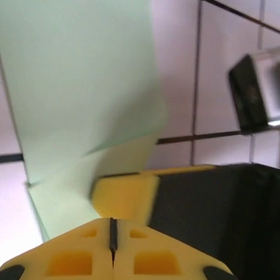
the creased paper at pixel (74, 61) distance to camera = 0.136 metres
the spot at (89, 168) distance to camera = 0.151 metres
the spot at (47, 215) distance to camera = 0.136 metres
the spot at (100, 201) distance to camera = 0.148 metres
